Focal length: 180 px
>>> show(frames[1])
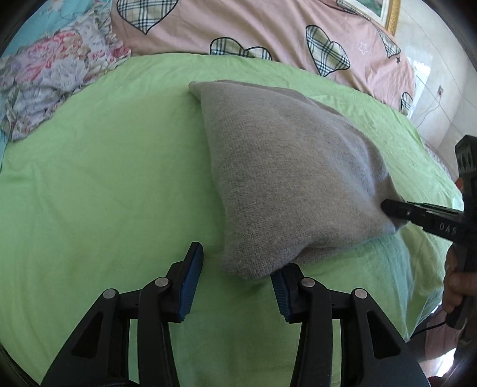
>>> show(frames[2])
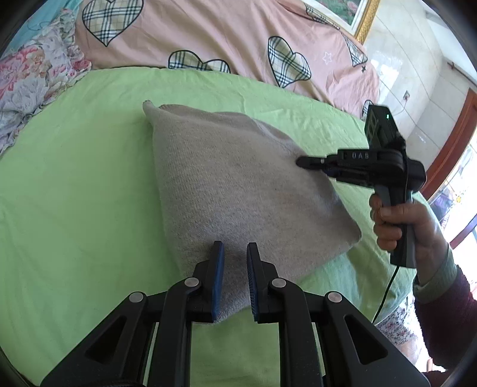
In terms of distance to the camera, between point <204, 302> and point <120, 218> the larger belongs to point <120, 218>.
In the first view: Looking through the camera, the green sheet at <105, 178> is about 0.139 meters away.
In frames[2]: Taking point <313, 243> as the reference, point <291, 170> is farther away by 0.041 meters.
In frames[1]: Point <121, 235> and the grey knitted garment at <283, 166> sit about 0.121 meters from each other.
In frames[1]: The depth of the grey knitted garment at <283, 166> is 0.116 meters.
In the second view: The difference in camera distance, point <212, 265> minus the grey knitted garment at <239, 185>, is -0.076 meters.
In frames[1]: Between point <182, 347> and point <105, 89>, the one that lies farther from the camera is point <105, 89>.
